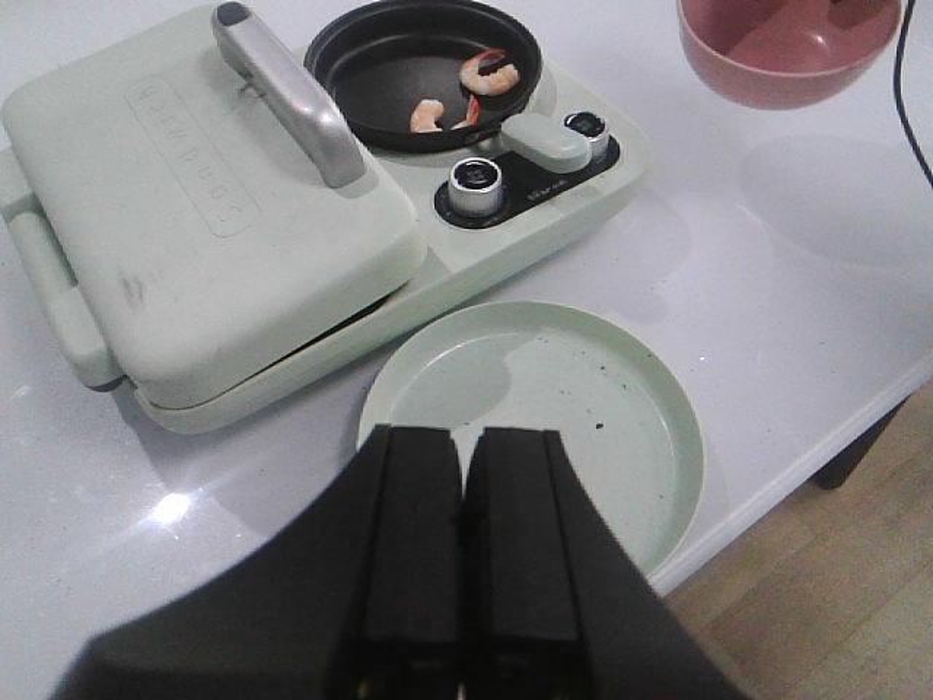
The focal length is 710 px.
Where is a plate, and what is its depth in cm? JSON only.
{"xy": [540, 365], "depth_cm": 43.1}
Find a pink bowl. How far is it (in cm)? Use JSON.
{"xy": [773, 54], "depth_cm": 49.3}
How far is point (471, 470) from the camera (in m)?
0.112
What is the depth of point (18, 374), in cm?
43.4
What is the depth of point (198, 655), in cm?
6.1
